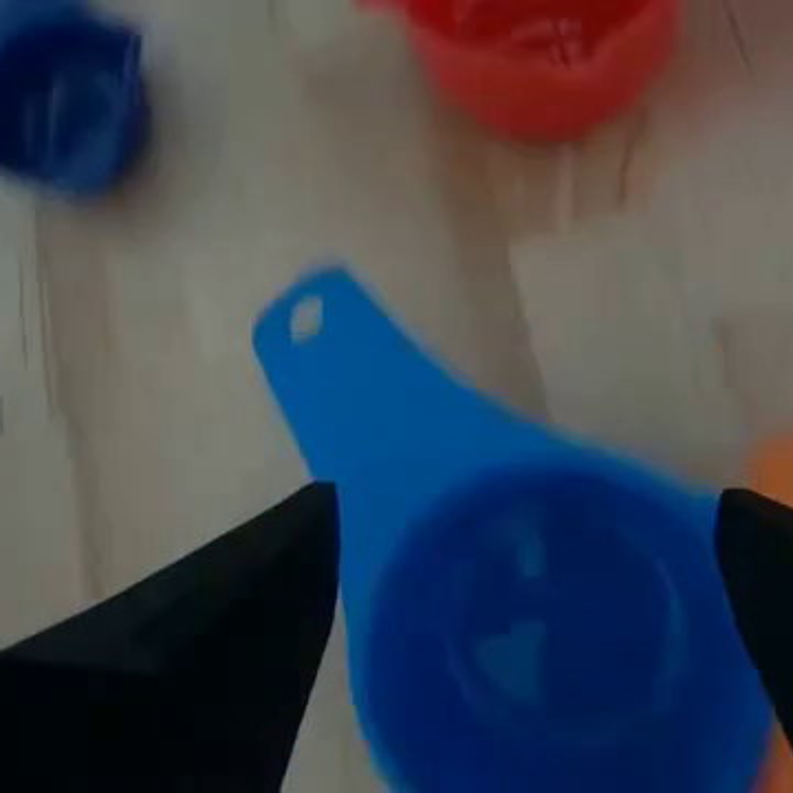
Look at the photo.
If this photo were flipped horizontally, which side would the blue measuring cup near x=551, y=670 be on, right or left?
Left.

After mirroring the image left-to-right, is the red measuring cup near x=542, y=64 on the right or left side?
Left.

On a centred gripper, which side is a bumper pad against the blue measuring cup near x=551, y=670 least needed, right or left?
Left.

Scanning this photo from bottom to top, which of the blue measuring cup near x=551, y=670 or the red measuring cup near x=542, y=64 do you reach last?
The red measuring cup.

